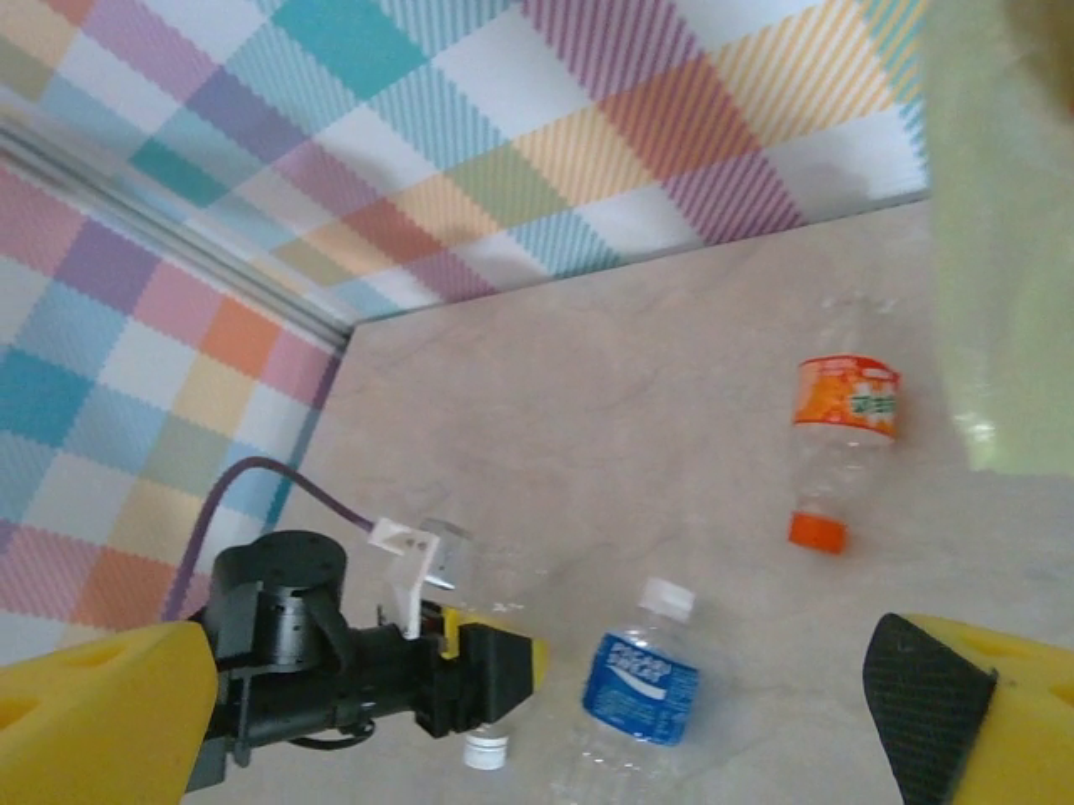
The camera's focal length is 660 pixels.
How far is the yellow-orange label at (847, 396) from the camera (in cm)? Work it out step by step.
Real size ≈ 4.0 cm
Endpoints: (844, 425), (853, 356)
Size in the image = √((853 − 844)² + (425 − 356)²) = 70 px
Distance = focal length × real size ÷ size in the image = 660 × 4.0 ÷ 70 = 37.7 cm
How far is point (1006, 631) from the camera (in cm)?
32.4
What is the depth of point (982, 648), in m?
0.078
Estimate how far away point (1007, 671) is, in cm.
7.1
